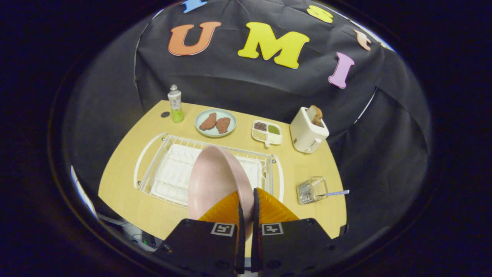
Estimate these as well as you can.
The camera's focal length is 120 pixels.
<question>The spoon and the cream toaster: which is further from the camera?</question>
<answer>the cream toaster</answer>
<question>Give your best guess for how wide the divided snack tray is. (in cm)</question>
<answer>around 16.6 centimetres</answer>
